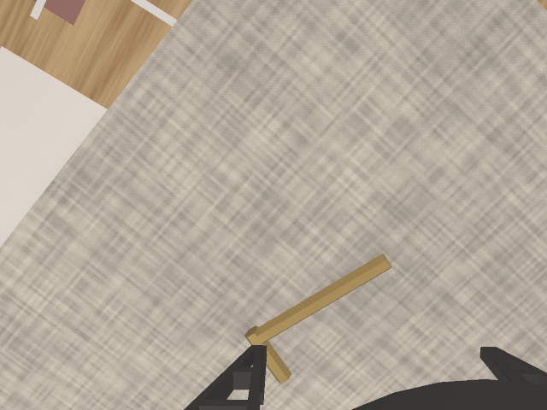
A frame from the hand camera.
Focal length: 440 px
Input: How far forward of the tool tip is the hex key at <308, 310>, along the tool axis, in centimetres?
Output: 3.5cm
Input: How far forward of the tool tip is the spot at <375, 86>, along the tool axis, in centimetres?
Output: 4.0cm
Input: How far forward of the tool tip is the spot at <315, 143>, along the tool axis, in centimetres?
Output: 4.0cm
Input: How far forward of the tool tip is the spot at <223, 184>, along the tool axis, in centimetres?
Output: 4.0cm
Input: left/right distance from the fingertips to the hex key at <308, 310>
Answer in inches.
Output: Left 0.8in
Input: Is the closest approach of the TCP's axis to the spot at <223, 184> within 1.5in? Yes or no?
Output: No
